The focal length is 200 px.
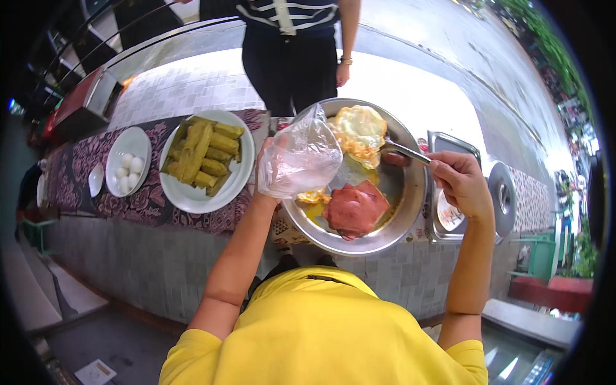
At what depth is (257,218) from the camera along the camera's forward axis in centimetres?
30.6

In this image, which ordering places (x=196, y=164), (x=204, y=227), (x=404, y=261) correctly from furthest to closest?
(x=404, y=261) → (x=204, y=227) → (x=196, y=164)

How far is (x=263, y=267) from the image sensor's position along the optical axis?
47.06 inches

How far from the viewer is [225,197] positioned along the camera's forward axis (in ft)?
1.399

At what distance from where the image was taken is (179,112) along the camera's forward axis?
1332 millimetres

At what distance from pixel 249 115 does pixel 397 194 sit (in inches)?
17.43

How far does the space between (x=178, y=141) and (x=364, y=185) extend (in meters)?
0.487

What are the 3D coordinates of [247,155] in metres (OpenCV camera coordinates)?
(-0.137, -0.085, 0.435)

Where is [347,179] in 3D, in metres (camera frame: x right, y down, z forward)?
(0.100, -0.034, 0.494)

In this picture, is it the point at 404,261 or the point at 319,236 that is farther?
the point at 404,261

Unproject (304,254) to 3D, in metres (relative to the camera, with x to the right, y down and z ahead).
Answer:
(-0.019, 0.400, 1.238)

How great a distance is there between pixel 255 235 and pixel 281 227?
6.20 inches

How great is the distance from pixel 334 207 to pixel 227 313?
32.5 cm

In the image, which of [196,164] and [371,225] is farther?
[371,225]

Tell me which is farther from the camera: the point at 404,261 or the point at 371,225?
the point at 404,261

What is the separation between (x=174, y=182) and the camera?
42.4 cm

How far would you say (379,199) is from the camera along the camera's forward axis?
48.9 centimetres

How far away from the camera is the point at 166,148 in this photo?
41.1 centimetres

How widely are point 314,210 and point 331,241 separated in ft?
0.276

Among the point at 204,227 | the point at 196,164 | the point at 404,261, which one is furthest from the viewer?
the point at 404,261

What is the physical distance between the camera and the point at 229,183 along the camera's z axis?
1.431 ft

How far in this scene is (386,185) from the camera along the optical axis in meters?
0.499

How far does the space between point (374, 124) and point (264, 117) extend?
30.2 cm
